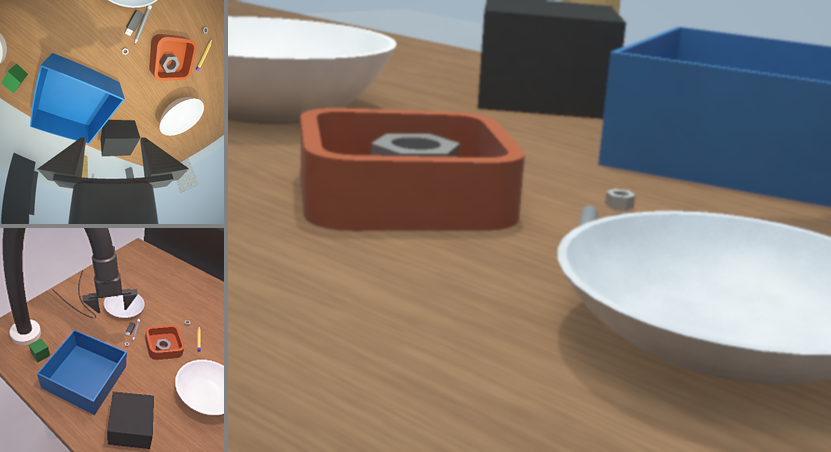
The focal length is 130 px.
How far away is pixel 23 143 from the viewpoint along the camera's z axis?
1.483 m

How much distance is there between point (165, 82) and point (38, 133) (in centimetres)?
154.0

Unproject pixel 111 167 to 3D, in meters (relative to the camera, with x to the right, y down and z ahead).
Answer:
(-0.015, 1.068, 2.267)

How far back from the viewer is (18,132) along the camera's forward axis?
132.1 cm

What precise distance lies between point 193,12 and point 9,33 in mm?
398

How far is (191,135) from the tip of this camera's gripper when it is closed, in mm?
562

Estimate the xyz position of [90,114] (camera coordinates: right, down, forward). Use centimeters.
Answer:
(-6.0, 0.6, 34.4)

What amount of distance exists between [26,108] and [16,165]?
6.865ft

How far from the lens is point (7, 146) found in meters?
1.525

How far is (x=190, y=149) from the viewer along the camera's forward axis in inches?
25.33

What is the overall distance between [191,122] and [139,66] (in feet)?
0.927

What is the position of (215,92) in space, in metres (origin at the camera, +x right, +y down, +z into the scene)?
(0.374, -0.070, 0.343)

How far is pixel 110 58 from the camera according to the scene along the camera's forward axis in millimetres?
246

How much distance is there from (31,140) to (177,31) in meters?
1.862

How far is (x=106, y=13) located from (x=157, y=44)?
0.111 meters

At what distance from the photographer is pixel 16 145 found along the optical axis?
5.002ft

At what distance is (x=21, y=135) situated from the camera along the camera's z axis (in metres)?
1.364

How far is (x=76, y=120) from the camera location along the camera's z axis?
35.6 cm

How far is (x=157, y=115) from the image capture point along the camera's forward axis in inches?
15.19
